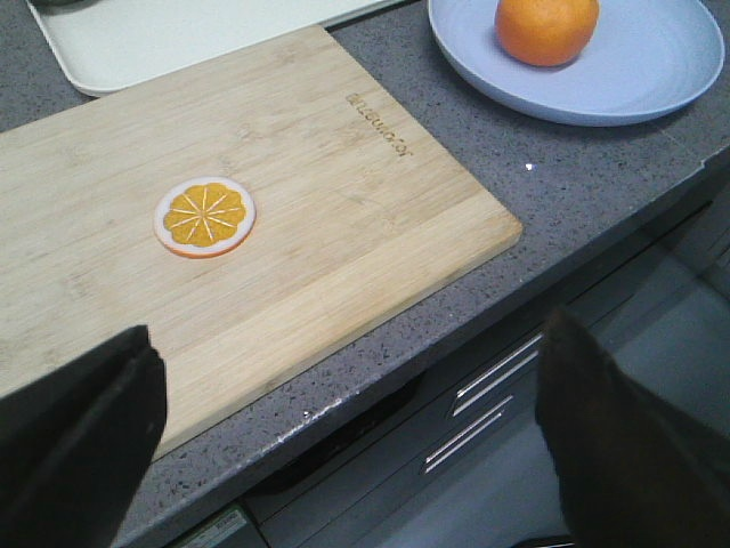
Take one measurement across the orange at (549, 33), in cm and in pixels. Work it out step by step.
Actual span ~ 6.9 cm
Endpoints: (496, 33), (592, 33)
Span in the image = 592 - 496 = 96 px
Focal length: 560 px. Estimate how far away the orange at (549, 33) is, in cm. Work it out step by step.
Depth = focal length * actual span / span in the image = 560 * 6.9 / 96 = 40.2 cm
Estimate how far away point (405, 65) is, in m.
0.439
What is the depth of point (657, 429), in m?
0.073
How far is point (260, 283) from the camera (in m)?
0.307
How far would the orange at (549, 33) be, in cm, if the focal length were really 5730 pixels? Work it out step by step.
Depth = focal length * actual span / span in the image = 5730 * 6.9 / 96 = 411.8 cm
